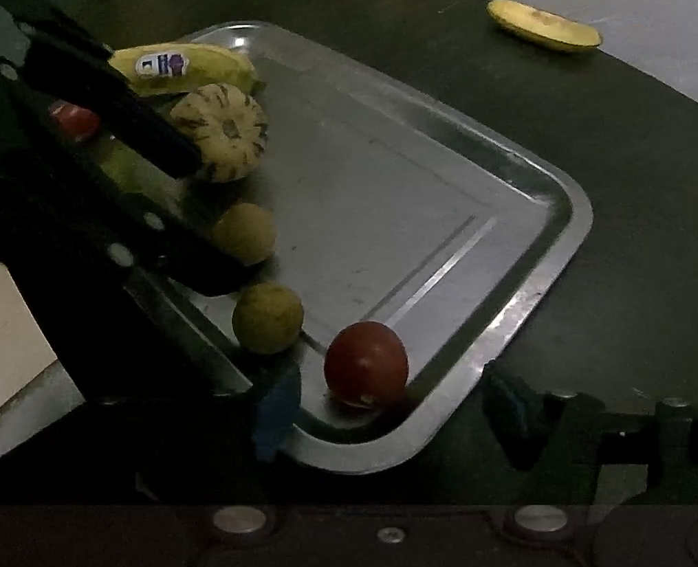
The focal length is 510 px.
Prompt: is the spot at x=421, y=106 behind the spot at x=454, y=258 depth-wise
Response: Yes

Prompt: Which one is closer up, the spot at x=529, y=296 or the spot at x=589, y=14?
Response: spot at x=529, y=296

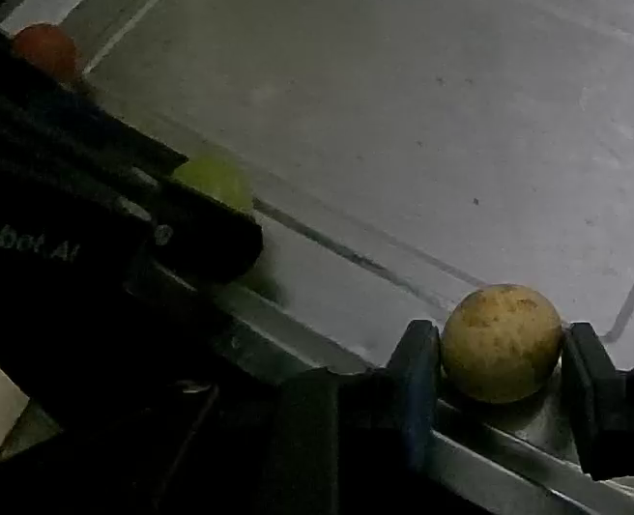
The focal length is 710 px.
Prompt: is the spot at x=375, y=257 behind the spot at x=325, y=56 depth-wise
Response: No

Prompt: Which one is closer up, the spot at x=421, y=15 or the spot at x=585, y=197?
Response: spot at x=585, y=197

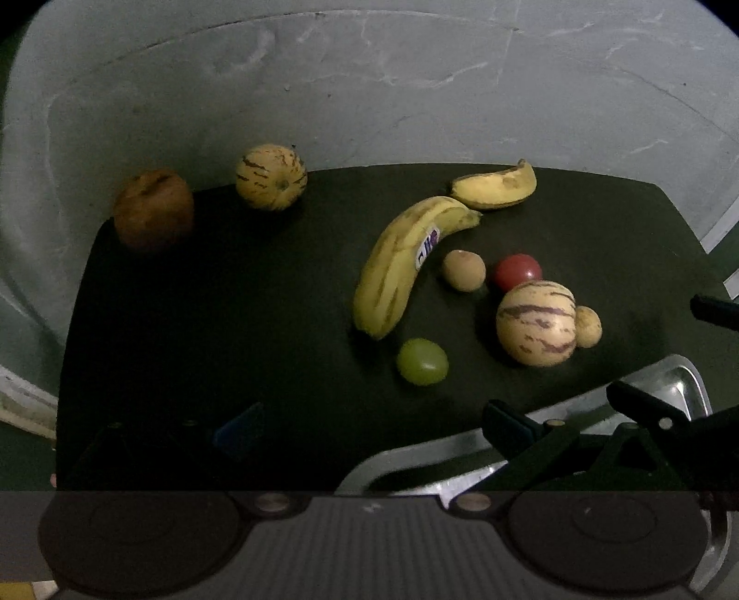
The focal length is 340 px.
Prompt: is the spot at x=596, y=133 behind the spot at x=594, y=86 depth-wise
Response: Yes

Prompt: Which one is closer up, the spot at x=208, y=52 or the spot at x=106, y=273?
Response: spot at x=208, y=52

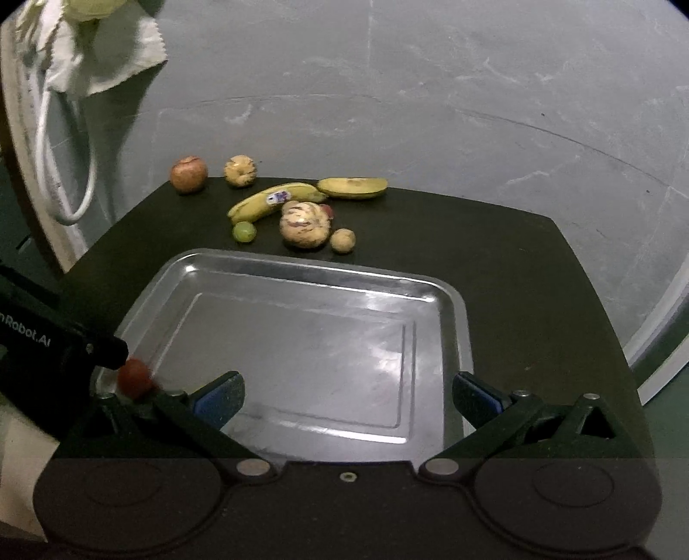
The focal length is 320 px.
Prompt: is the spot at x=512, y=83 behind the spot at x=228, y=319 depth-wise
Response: Yes

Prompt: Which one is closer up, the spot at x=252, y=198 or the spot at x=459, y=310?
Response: spot at x=459, y=310

